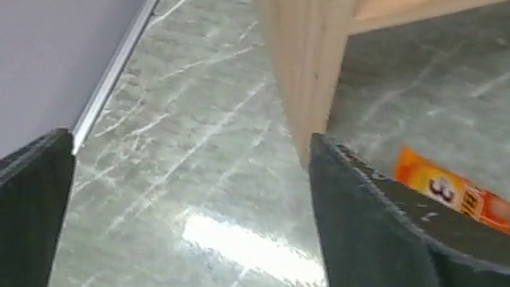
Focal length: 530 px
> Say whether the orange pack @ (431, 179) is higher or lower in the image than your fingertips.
Lower
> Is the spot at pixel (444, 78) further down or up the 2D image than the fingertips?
Up
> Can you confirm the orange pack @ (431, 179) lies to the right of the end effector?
Yes
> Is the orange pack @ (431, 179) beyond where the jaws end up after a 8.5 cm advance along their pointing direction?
Yes
